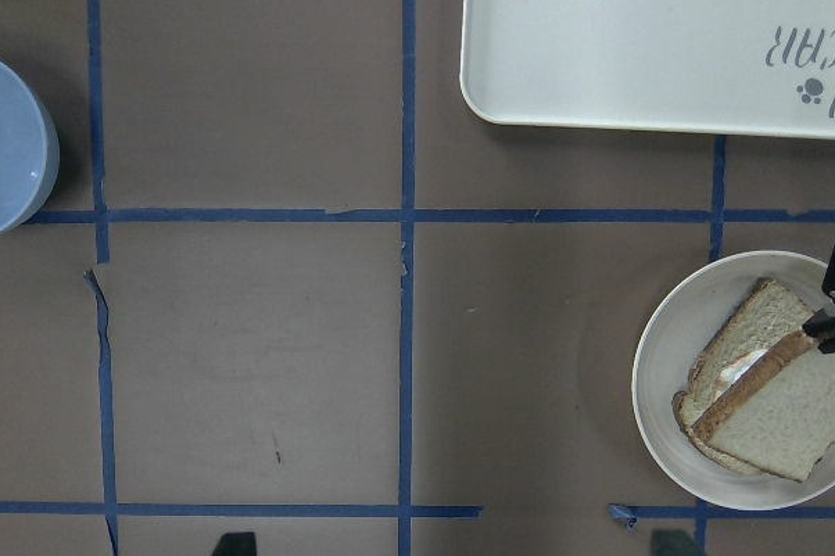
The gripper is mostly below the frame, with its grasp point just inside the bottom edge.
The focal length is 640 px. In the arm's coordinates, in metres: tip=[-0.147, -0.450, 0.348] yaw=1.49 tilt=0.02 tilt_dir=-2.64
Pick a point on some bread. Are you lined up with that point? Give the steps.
Bread: pixel (771, 311)
Going straight down, the gripper lands at: (419, 350)
Error right in the picture ≈ 0.266 m
Error up in the picture ≈ 0.032 m
Picture right, in the arm's axes = (cos(yaw), sin(yaw)) = (cos(1.49), sin(1.49)) = (0.081, 0.997)
Picture up, in the arm's axes = (-sin(yaw), cos(yaw)) = (-0.997, 0.081)
Move = error right × picture right + error up × picture up = 0.266 × (0.081, 0.997) + 0.032 × (-0.997, 0.081) = (-0.010, 0.268) m
Target = tip + move = (-0.147, -0.450) + (-0.010, 0.268) = (-0.157, -0.182) m
Distance to move = √((-0.010)² + 0.268²) = 0.268 m
Lined up (within 0.02 m)? 0.268 ≥ 0.02, so no
